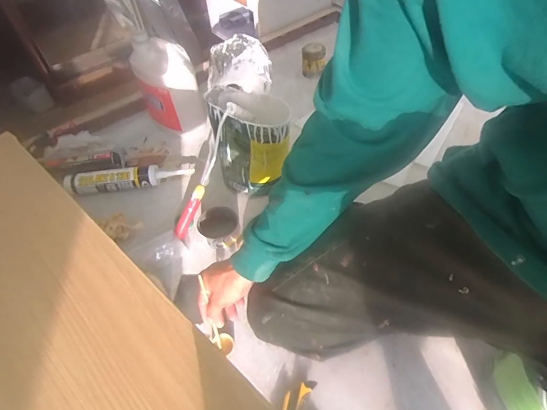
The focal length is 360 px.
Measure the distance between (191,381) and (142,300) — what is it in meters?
0.082

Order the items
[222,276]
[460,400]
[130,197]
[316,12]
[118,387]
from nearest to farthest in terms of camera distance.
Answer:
[118,387] → [222,276] → [460,400] → [130,197] → [316,12]

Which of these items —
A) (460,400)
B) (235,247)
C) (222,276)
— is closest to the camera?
(222,276)

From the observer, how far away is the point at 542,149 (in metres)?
0.288

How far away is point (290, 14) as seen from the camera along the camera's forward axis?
1322mm

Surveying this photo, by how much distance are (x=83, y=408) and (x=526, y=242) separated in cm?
37.8

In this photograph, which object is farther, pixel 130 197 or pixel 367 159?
pixel 130 197

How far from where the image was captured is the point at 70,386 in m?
0.259

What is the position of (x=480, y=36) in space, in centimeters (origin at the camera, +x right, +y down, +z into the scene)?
(14.4, -11.7, 25.1)

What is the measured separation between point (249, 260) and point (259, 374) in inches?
9.29

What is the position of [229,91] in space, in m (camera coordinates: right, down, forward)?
(-0.096, -0.251, 0.795)

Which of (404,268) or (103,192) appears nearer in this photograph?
(404,268)

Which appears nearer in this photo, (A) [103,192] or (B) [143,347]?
(B) [143,347]

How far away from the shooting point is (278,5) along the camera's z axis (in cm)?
127.4

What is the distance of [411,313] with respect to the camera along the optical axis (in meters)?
0.431

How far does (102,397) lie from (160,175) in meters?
0.681

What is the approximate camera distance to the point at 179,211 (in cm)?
83.9

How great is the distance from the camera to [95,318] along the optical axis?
0.293m

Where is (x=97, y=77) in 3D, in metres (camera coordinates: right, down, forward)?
(-0.924, -0.670, 1.896)

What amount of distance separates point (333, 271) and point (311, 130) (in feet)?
0.631

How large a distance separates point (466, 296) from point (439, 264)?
4.5cm

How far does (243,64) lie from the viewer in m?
0.740

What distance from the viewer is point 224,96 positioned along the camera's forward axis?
0.811 metres
